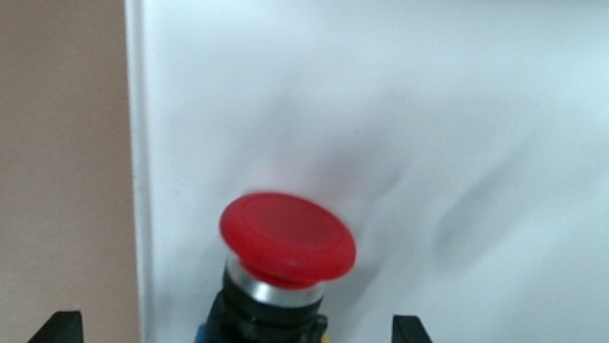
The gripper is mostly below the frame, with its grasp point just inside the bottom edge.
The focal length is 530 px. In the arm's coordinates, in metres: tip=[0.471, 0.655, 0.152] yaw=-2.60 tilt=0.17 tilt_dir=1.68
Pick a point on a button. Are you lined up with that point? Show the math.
Button: at (271, 325)
Where the gripper would land: (242, 328)
Gap right in the picture ≈ 0.010 m
Gap up in the picture ≈ 0.009 m
Picture right, in the arm's axes = (cos(yaw), sin(yaw)) = (cos(-2.60), sin(-2.60)) = (-0.857, -0.516)
Picture up, in the arm's axes = (-sin(yaw), cos(yaw)) = (0.516, -0.857)
Move = gap right * picture right + gap up * picture up = 0.010 * (-0.857, -0.516) + 0.009 * (0.516, -0.857) = (-0.004, -0.013) m
Goal = tip + move = (0.471, 0.655) + (-0.004, -0.013) = (0.467, 0.642) m
Length of the move = sqrt((-0.004)^2 + (-0.013)^2) = 0.014 m
Lined up (within 0.02 m)? 0.014 < 0.02, so yes
